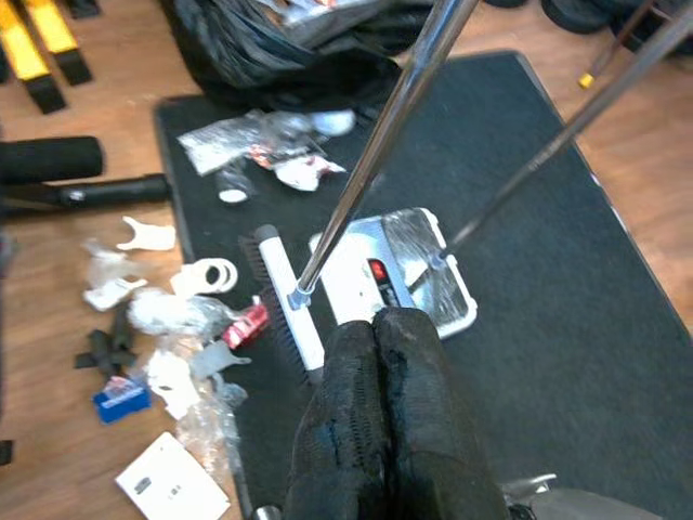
Who's closer to the camera, the surface at (375, 335) or the surface at (97, 49)?
=> I'd say the surface at (375, 335).
Who's closer to the camera, the surface at (174, 296) or the surface at (365, 113)?
=> I'd say the surface at (174, 296).
Who's closer to the camera, the surface at (70, 304) or the surface at (548, 212)?
=> I'd say the surface at (70, 304).
Compute the norm of the vector from the surface at (365, 113) to the surface at (375, 335).
=> roughly 917 mm
Kindly provide the distance between the surface at (70, 304) and the surface at (174, 296).
=> 174 mm
Using depth, how far is the surface at (640, 18) from the surface at (548, 212)?
=> 580 mm or so.
Tell me the distance from the camera to the surface at (640, 18).
=> The depth is 1095 mm.
